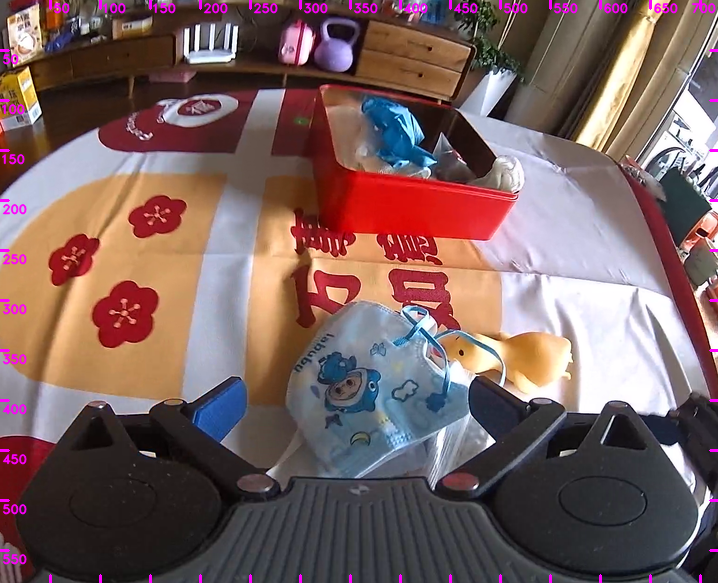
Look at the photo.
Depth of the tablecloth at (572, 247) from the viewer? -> 37.8 cm
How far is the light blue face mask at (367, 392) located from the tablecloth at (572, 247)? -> 34.6 cm
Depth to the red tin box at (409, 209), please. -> 28.5 cm
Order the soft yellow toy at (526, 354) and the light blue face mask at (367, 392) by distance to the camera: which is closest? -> the light blue face mask
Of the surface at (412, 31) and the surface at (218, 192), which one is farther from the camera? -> the surface at (412, 31)
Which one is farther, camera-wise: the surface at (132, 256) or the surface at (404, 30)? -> the surface at (404, 30)
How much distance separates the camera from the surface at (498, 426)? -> 11.1 cm
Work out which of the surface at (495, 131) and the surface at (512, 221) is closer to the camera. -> the surface at (512, 221)
